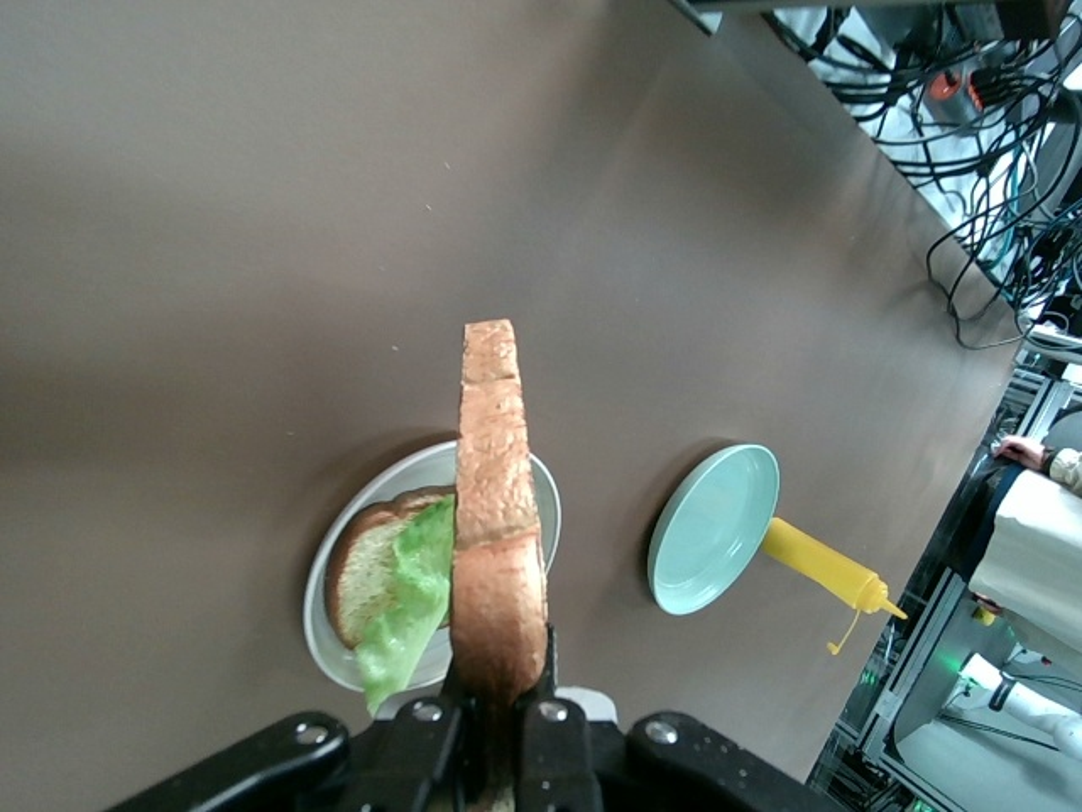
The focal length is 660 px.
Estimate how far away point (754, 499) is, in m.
0.722
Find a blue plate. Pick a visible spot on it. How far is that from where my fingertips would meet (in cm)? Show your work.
Where the fingertips would meet: at (505, 661), depth: about 16.4 cm
Blue plate: at (712, 525), depth: about 71.0 cm
Forward = object depth - fingertip depth = 71.0 - 16.4 = 54.6 cm
Right of the fingertips: about 19.0 cm
Down from the fingertips: about 5.9 cm
Distance = sqrt(forward^2 + right^2 + down^2) = sqrt(54.6^2 + 19.0^2 + 5.9^2) = 58.1 cm
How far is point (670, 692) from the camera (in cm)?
81.9
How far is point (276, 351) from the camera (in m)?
0.346
